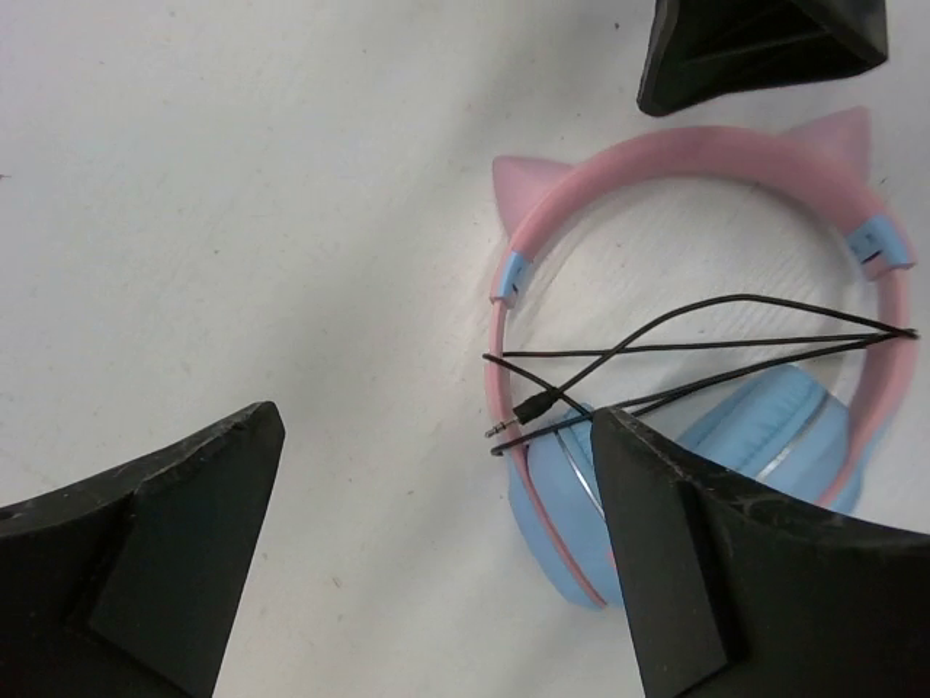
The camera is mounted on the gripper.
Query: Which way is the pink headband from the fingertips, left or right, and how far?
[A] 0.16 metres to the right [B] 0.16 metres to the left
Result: [A]
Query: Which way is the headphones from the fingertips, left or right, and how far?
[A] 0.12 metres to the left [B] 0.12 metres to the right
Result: [B]
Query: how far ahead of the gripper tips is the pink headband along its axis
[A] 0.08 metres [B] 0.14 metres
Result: [B]
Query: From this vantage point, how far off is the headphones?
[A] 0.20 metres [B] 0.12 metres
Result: [A]
